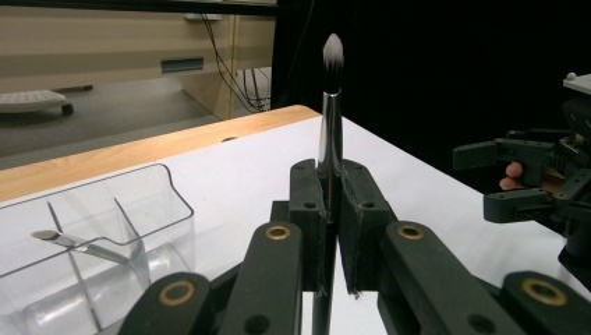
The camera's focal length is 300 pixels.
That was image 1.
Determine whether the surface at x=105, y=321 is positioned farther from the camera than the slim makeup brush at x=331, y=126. yes
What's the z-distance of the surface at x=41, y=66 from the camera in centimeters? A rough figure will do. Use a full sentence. The depth at the surface at x=41, y=66 is 111 centimeters.
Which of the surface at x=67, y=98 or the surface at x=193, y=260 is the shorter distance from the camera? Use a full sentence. Between the surface at x=67, y=98 and the surface at x=193, y=260, the one closer to the camera is the surface at x=193, y=260.
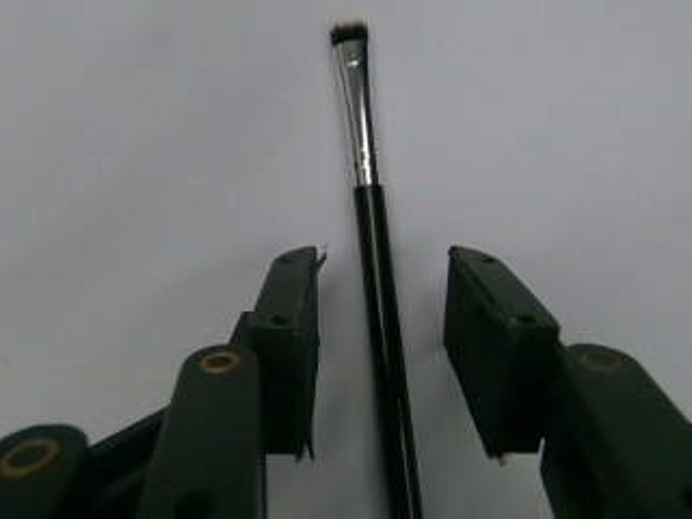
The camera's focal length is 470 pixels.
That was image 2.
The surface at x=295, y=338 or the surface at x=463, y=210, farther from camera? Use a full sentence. In terms of distance to the camera, between the surface at x=295, y=338 and the surface at x=463, y=210 the larger belongs to the surface at x=463, y=210.
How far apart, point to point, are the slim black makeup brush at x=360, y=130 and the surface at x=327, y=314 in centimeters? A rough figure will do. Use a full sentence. The direct distance between the slim black makeup brush at x=360, y=130 and the surface at x=327, y=314 works out to 5 centimeters.
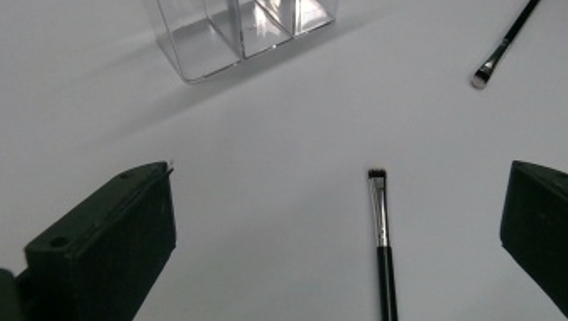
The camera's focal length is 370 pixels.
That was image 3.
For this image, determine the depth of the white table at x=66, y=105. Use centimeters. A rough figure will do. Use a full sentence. The white table at x=66, y=105 appears at a camera distance of 24 centimeters.
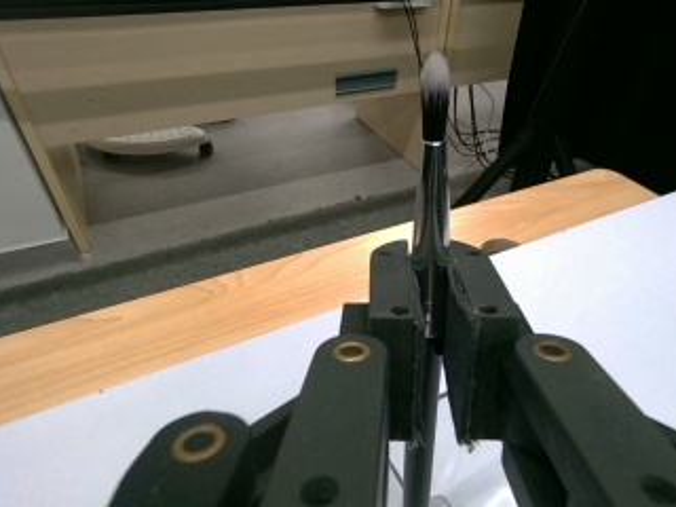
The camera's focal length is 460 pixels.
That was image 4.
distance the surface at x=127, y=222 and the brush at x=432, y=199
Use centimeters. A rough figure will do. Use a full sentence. The vector from the surface at x=127, y=222 to the brush at x=432, y=199 has a length of 155 centimeters.
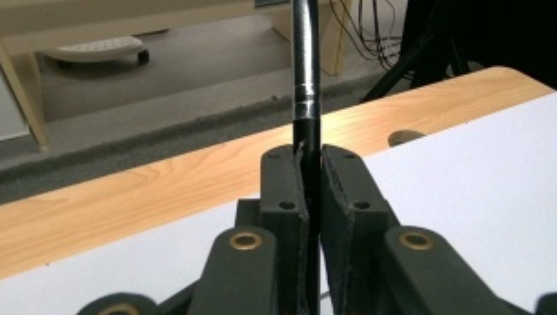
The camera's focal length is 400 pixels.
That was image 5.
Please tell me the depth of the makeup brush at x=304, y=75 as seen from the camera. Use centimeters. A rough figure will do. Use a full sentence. The distance from the camera to the makeup brush at x=304, y=75 is 9 centimeters.
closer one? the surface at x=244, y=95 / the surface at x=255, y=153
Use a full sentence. Looking at the surface at x=244, y=95 and the surface at x=255, y=153, the camera sits closer to the surface at x=255, y=153.
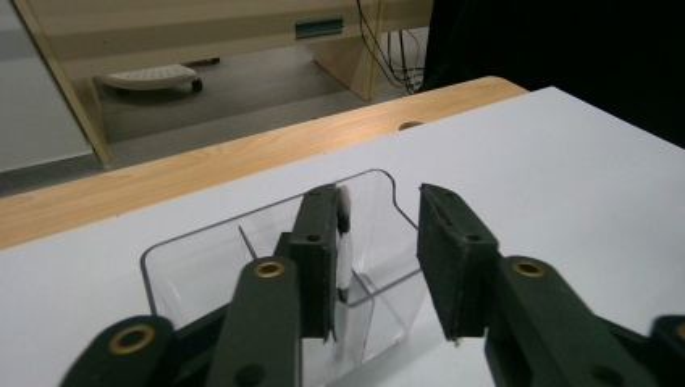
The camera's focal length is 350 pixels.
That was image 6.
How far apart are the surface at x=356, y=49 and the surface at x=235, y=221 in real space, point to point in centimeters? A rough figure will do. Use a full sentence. The segment joining the surface at x=356, y=49 and the surface at x=235, y=221 has a length of 167 centimeters.
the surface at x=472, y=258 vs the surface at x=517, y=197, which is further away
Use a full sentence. When the surface at x=472, y=258 and the surface at x=517, y=197 are compared by camera distance, the farther is the surface at x=517, y=197.
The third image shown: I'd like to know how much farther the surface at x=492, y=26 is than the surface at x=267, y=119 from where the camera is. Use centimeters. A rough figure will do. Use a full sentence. The range offset of the surface at x=492, y=26 beyond the surface at x=267, y=119 is 5 centimeters.
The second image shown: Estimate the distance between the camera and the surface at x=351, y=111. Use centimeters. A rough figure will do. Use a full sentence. The image puts the surface at x=351, y=111 at a depth of 12 centimeters.
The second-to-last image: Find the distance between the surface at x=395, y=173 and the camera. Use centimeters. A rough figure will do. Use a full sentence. Looking through the camera, the surface at x=395, y=173 is about 35 centimeters away.
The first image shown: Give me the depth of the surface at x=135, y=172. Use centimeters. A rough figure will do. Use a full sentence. Measured from the camera, the surface at x=135, y=172 is 25 centimeters away.
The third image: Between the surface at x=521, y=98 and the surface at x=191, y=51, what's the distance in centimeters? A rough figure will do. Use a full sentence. A straight line from the surface at x=521, y=98 to the surface at x=191, y=51 would be 22 centimeters long.
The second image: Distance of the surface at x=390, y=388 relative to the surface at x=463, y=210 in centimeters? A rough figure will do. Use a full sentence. A string stretched from the surface at x=463, y=210 to the surface at x=390, y=388 would measure 5 centimeters.
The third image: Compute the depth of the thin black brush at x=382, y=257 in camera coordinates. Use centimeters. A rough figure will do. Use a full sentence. In camera coordinates, the thin black brush at x=382, y=257 has a depth of 18 centimeters.
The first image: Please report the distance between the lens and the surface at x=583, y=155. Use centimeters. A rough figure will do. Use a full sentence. Measured from the camera, the surface at x=583, y=155 is 25 centimeters away.
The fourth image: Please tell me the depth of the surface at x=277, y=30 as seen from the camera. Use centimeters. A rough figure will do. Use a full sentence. From the lens, the surface at x=277, y=30 is about 122 centimeters away.
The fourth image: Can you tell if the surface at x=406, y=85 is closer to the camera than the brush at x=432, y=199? no
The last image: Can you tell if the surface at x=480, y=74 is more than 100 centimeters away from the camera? yes
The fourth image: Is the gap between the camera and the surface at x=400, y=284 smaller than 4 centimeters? no
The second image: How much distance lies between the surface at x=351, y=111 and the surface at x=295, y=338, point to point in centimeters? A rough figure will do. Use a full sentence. Taking depth into account, the surface at x=351, y=111 and the surface at x=295, y=338 are 7 centimeters apart.
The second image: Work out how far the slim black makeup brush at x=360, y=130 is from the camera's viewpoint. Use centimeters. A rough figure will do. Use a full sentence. The slim black makeup brush at x=360, y=130 appears at a camera distance of 12 centimeters.
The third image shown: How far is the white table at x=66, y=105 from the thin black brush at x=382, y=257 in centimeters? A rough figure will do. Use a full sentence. A string stretched from the white table at x=66, y=105 to the thin black brush at x=382, y=257 would measure 22 centimeters.
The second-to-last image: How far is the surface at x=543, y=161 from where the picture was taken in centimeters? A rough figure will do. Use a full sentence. The surface at x=543, y=161 lies at roughly 37 centimeters from the camera.
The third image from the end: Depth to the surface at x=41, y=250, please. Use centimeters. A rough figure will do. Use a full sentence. The depth at the surface at x=41, y=250 is 131 centimeters.
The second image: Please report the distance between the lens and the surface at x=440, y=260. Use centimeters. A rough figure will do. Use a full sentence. Relative to the camera, the surface at x=440, y=260 sits at a depth of 12 centimeters.
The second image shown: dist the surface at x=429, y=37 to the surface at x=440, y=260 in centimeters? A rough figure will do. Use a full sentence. The surface at x=440, y=260 lies at a distance from the surface at x=429, y=37 of about 6 centimeters.
